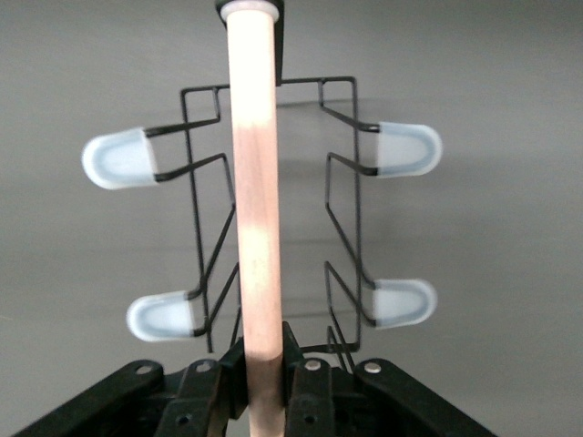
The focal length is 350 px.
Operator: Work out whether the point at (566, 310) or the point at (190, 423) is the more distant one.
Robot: point at (566, 310)
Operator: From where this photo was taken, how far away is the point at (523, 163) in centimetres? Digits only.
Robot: 36.6
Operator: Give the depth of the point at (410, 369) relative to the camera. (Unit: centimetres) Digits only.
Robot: 44.4
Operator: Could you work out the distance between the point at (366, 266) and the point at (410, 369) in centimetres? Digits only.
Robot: 15.6
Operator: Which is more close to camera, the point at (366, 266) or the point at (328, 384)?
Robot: point at (328, 384)
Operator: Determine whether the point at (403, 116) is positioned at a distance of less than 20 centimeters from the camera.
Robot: No.
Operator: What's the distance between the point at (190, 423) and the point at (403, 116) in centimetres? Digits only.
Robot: 33.8
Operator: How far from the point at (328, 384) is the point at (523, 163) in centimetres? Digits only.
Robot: 36.5
